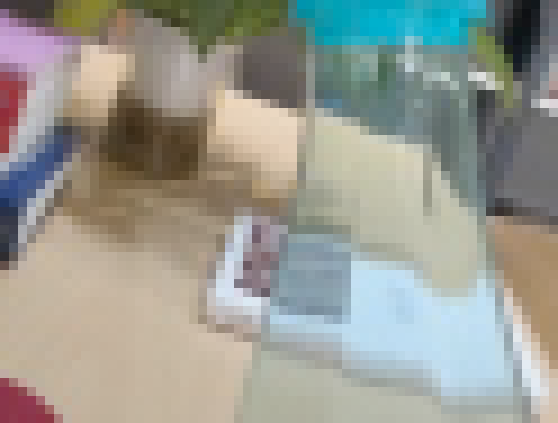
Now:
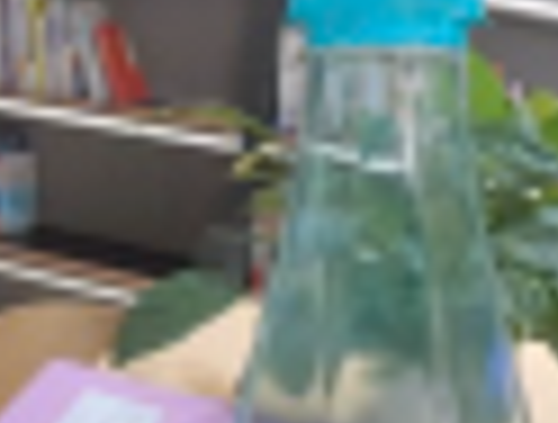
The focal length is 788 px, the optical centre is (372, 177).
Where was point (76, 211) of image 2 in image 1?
out of view
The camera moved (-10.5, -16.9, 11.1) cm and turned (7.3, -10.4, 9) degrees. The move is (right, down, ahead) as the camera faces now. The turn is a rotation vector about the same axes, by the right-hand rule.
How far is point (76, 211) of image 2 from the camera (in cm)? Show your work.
In image 1: out of view, so can't triangulate
Depth by eye ≈ 214.9 cm
